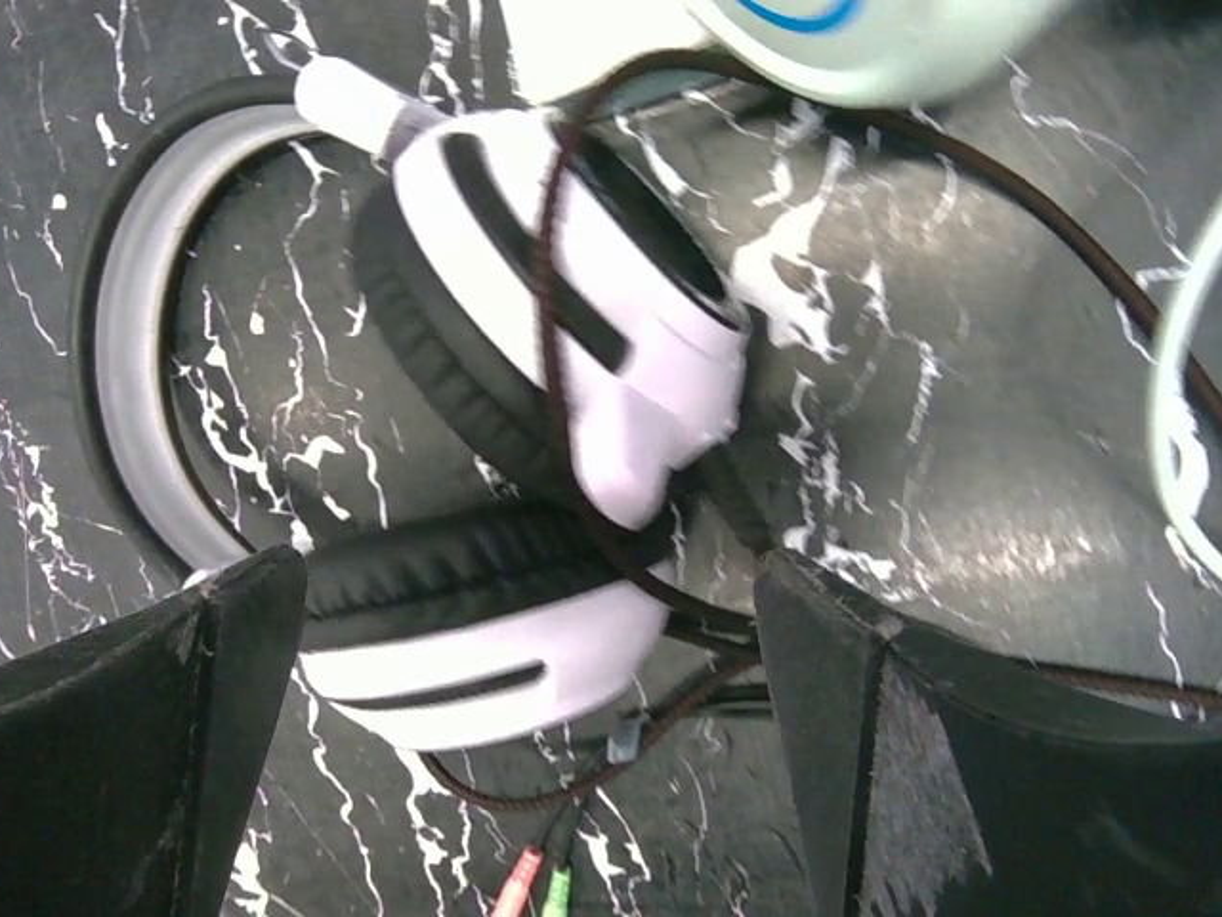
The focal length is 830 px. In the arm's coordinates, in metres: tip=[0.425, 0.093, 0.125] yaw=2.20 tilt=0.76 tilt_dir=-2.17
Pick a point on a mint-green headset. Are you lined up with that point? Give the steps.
Mint-green headset: pixel (825, 39)
Going straight down, the gripper lands at: (576, 523)
Offset right in the picture ≈ 0.047 m
Offset up in the picture ≈ 0.093 m
Picture right, in the arm's axes = (cos(yaw), sin(yaw)) = (cos(2.20), sin(2.20)) = (-0.589, 0.808)
Picture up, in the arm's axes = (-sin(yaw), cos(yaw)) = (-0.808, -0.589)
Move = offset right × picture right + offset up × picture up = 0.047 × (-0.589, 0.808) + 0.093 × (-0.808, -0.589) = (-0.103, -0.017) m
Target = tip + move = (0.425, 0.093) + (-0.103, -0.017) = (0.322, 0.076) m
Distance to move = √((-0.103)² + (-0.017)²) = 0.104 m
Lined up (within 0.02 m)? 0.104 ≥ 0.02, so no
